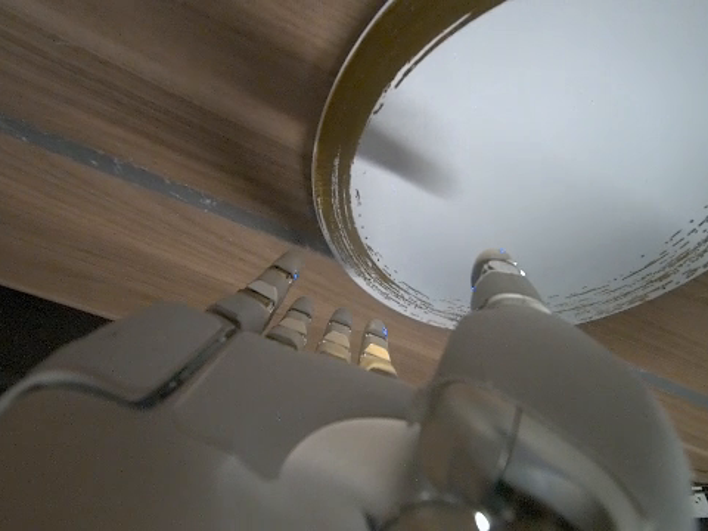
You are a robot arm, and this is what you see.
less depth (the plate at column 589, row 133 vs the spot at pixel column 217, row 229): plate at column 589, row 133
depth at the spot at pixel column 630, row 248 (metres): 0.222
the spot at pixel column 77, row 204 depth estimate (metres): 0.265
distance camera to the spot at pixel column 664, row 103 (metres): 0.159
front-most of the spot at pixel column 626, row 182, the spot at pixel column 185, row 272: spot at pixel column 626, row 182
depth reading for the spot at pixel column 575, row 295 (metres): 0.259
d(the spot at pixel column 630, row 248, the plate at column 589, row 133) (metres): 0.098
